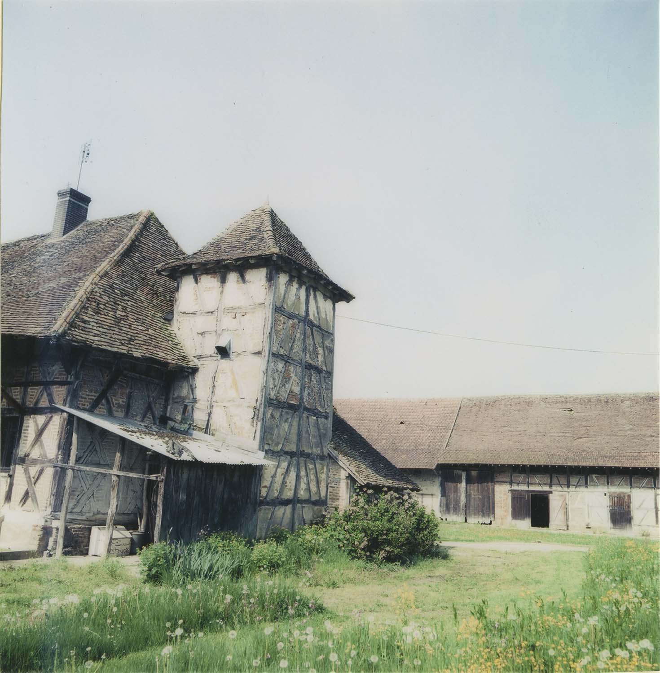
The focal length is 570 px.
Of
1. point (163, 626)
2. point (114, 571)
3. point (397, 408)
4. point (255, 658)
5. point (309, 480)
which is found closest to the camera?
point (255, 658)

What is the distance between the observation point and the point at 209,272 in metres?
15.1

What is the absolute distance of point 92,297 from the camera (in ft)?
43.3

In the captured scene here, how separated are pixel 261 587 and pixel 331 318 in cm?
998

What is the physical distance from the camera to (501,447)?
26984 millimetres

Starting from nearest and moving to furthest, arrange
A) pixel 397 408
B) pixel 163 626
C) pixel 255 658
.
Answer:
pixel 255 658 < pixel 163 626 < pixel 397 408

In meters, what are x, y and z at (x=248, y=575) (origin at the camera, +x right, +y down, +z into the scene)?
(-1.41, 4.13, 9.85)

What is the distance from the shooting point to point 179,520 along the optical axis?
11.1m

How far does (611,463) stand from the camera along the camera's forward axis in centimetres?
2406

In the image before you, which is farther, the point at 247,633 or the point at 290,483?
the point at 290,483

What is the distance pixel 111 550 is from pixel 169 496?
160 centimetres

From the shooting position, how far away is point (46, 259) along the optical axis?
16.4 meters

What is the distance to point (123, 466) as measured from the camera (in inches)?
500

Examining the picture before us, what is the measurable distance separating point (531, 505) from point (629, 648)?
23.1m

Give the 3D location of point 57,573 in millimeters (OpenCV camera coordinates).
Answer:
(-4416, 3848, 9273)

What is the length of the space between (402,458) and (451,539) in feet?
27.3

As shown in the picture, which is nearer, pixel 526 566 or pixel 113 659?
pixel 113 659

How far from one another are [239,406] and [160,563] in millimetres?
5270

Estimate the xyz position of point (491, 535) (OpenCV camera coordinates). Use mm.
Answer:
(6042, 7471, 21406)

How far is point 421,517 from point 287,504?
135 inches

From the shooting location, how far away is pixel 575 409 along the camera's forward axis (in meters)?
28.3

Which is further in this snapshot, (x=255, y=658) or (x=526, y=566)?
(x=526, y=566)

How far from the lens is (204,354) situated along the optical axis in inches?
574
